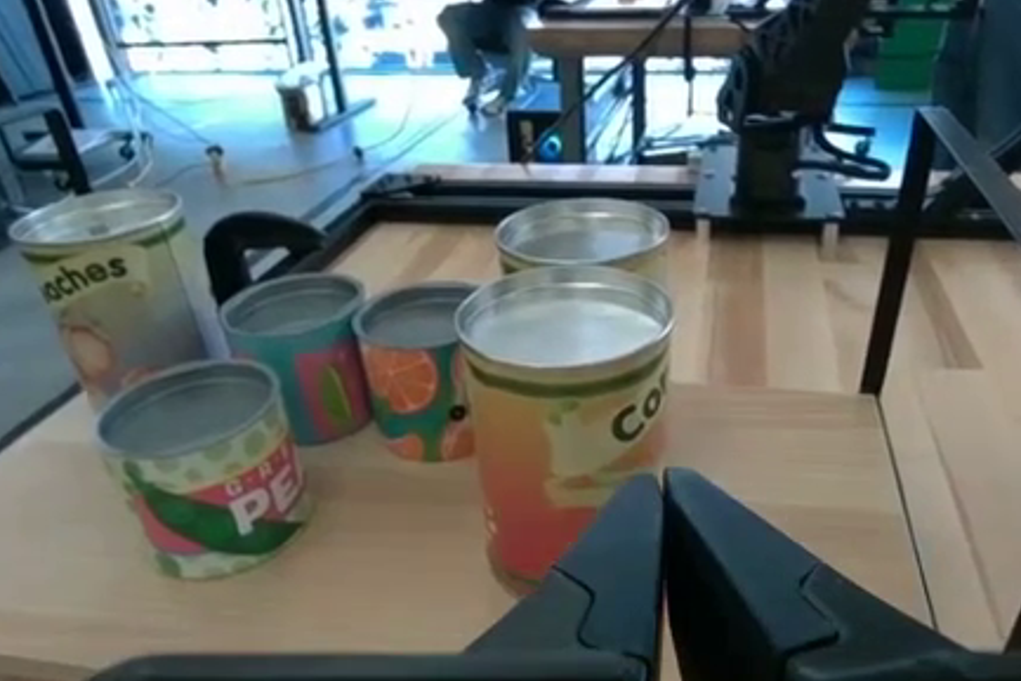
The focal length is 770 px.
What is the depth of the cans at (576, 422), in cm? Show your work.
Real span: about 5.8 cm
Opposite edges: (474, 436), (661, 412)
Apparent span = sqrt((661 - 474)^2 + (436 - 412)^2) = 189 px
Distance from the camera = focal length * real span / apparent span = 770 * 5.8 / 189 = 23.6 cm
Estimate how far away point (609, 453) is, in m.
0.227
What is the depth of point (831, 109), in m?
0.603
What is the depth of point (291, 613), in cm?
26.5
